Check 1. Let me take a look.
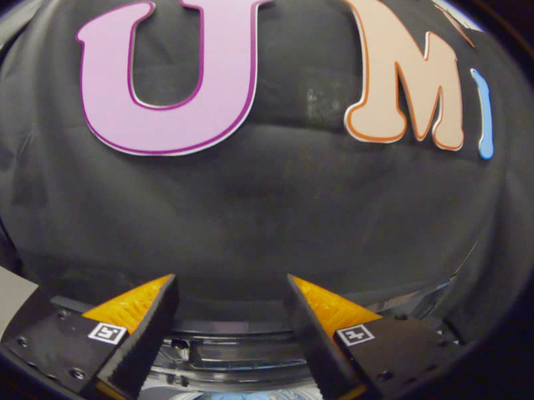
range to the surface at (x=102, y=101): 0.20 metres
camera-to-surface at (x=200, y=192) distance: 0.28 metres
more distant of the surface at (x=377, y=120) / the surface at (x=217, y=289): The surface at (x=217, y=289)
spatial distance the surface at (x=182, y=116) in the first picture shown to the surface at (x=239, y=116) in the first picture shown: 0.07 metres
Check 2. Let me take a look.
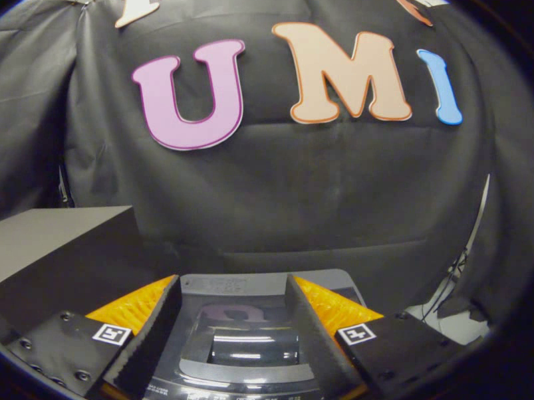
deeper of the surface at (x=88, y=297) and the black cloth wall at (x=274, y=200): The black cloth wall at (x=274, y=200)
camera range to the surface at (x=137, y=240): 0.32 metres
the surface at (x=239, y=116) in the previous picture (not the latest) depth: 0.23 metres
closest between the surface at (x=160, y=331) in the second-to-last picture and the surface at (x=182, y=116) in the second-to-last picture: The surface at (x=160, y=331) in the second-to-last picture
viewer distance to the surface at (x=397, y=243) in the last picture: 0.56 metres
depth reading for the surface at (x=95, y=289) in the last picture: 0.19 metres
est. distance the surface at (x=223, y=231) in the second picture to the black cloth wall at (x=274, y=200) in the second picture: 0.16 metres
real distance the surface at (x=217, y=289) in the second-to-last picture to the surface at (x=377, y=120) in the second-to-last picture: 0.40 metres
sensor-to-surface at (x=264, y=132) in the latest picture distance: 0.46 metres
